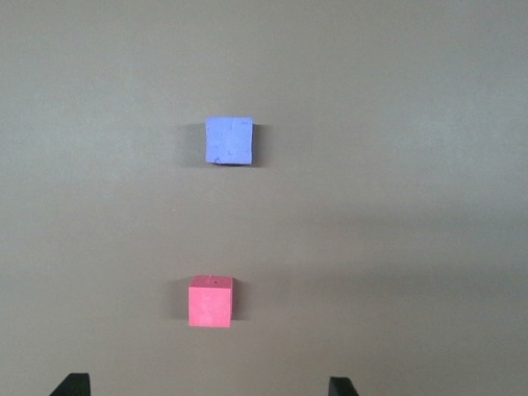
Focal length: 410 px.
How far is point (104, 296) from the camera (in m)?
0.634
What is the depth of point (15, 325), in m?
0.648
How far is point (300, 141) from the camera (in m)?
0.582
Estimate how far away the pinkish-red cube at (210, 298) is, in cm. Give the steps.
Real span ≈ 7.4 cm
Endpoints: (210, 276), (210, 326)
Span in pixels = 326 - 276 = 50 px
Depth = focal length × real span / span in pixels = 410 × 7.4 / 50 = 60.7 cm
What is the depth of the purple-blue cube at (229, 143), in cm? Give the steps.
Real span ≈ 6.0 cm
Endpoints: (229, 117), (229, 164)
Span in pixels = 164 - 117 = 47 px
Depth = focal length × real span / span in pixels = 410 × 6.0 / 47 = 52.3 cm
